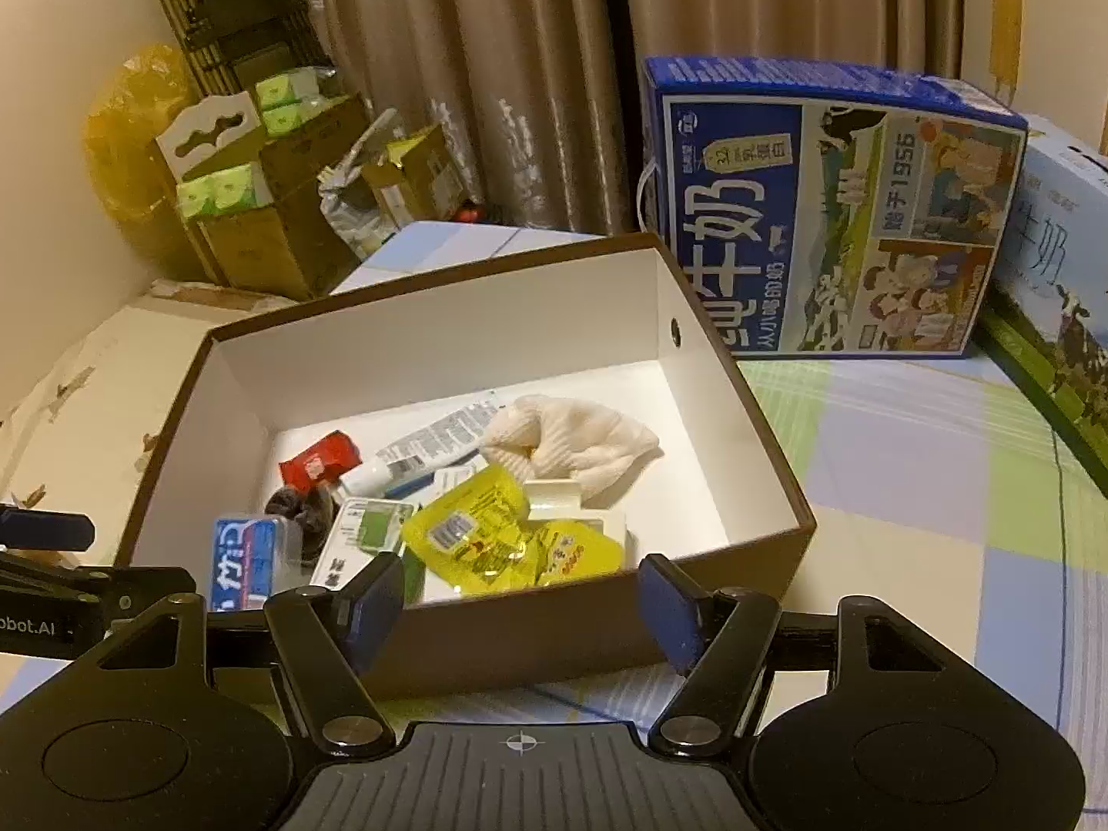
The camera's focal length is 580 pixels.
What is the length of the cream cloth at its widest or tallest, whichever is longer?
[A] 9.5 centimetres
[B] 2.1 centimetres
[C] 4.5 centimetres
[D] 1.0 centimetres
=> A
For this image, determine the depth of the blue packet.
[A] 12.9 centimetres
[B] 8.2 centimetres
[C] 31.7 centimetres
[D] 20.2 centimetres
=> C
Between the yellow pouch and the red sachet, which is at greater depth?
[A] the red sachet
[B] the yellow pouch
=> A
which is deeper the white tube or the green-and-white carton
[A] the white tube
[B] the green-and-white carton
=> A
